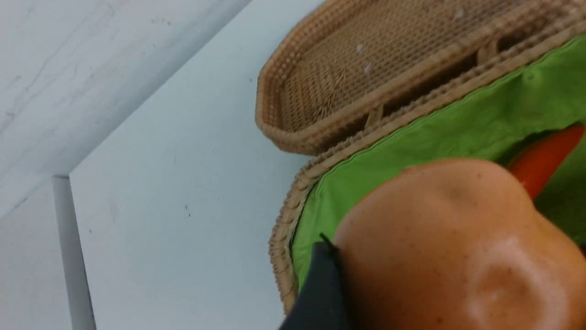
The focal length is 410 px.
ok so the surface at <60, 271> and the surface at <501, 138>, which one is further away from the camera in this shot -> the surface at <60, 271>
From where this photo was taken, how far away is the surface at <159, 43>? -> 52.0 cm
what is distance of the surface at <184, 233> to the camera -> 47.6 cm
